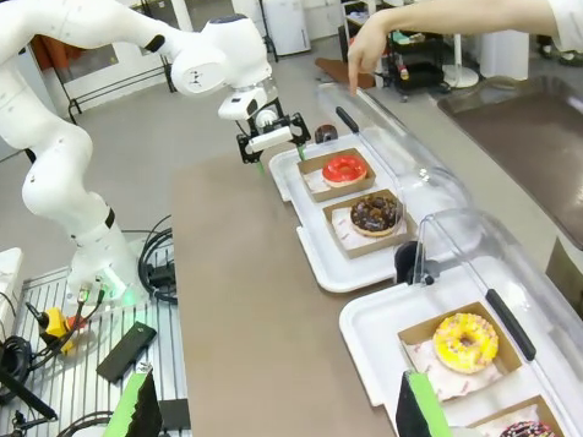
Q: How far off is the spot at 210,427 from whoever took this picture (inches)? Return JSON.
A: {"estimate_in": 22.8}
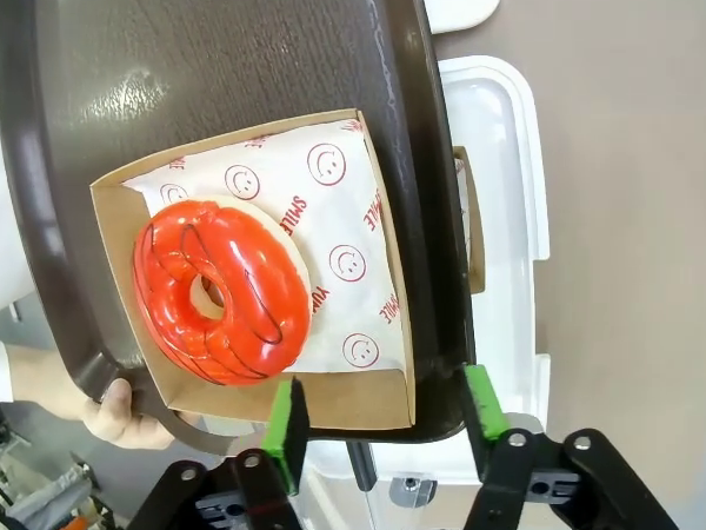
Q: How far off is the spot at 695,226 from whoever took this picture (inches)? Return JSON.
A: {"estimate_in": 12.4}
